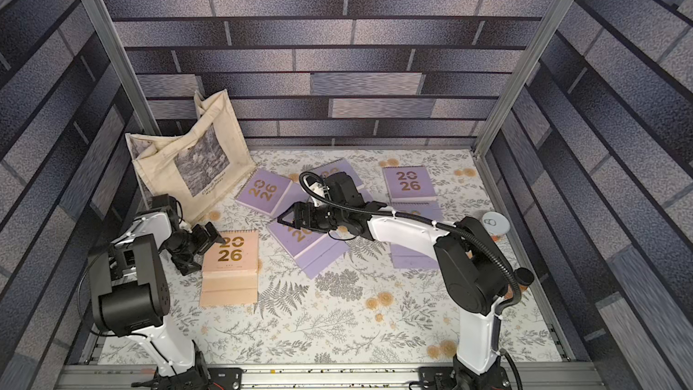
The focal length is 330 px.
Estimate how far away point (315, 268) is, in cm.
94.1
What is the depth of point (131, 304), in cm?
48.2
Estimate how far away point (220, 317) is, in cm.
85.8
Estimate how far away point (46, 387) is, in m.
0.73
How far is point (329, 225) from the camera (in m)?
0.81
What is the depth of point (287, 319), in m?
0.85
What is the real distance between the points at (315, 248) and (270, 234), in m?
0.14
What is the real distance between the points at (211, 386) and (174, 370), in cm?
17.8
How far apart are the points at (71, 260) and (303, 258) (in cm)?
57.8
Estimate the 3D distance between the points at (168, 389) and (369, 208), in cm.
55.2
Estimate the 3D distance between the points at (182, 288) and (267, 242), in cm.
26.1
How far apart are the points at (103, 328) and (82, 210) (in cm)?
46.5
